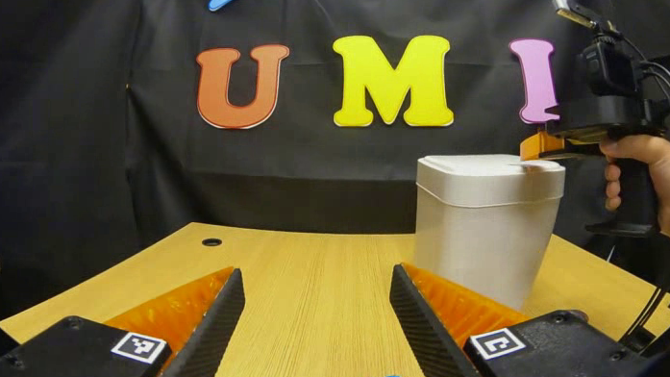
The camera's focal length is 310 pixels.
> Given the table at (306, 291) and the spot at pixel (454, 105), return the one farther from the camera.
The spot at pixel (454, 105) is the farther one.
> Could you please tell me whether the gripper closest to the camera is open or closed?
It is open
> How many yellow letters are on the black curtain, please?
Just one
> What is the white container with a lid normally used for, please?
Holding rubbish
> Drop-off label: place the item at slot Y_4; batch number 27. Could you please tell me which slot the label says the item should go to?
The label says the item should go to slot Y_4.
> How big is the depth gap between the spot at pixel (452, 130) and the bin at (486, 223)?
Looks like 19 inches.
> how far away is the spot at pixel (163, 209) from the camera in this shot
Approximately 36 inches.
